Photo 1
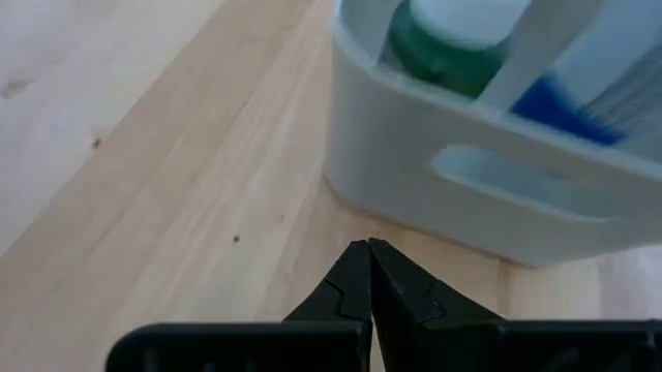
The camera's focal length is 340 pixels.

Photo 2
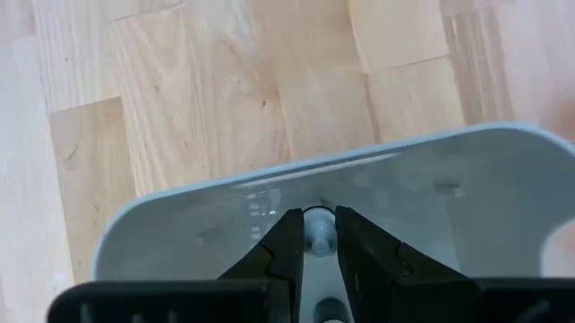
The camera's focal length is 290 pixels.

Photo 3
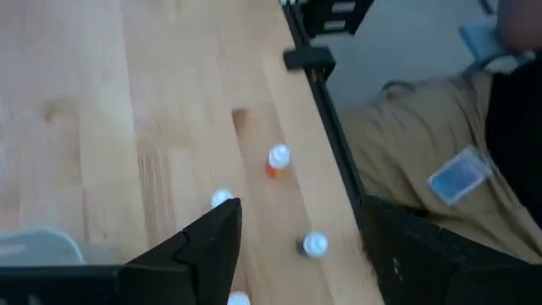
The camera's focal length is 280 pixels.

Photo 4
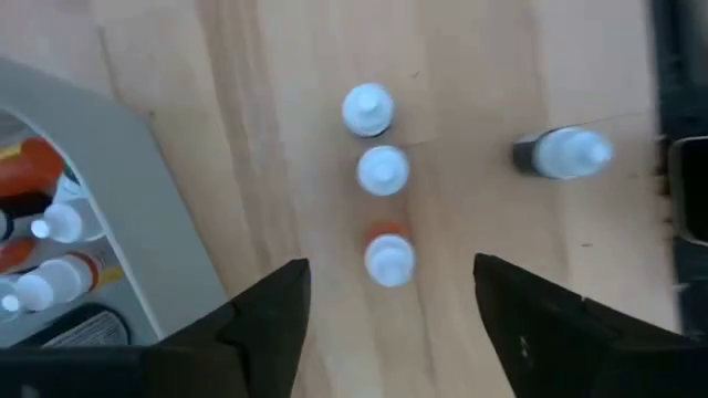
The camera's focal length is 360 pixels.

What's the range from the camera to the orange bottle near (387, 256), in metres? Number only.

0.122

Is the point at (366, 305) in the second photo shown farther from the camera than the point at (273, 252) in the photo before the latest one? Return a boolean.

false

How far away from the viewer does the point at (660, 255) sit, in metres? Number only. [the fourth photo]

0.156

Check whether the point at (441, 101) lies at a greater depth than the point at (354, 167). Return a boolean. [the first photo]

false

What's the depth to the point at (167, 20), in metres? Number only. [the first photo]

0.196

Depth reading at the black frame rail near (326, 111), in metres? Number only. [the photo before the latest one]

0.298

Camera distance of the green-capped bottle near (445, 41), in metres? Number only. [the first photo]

0.087

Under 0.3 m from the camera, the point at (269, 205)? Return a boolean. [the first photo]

true

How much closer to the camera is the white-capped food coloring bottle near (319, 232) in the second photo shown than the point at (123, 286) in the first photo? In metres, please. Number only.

0.026

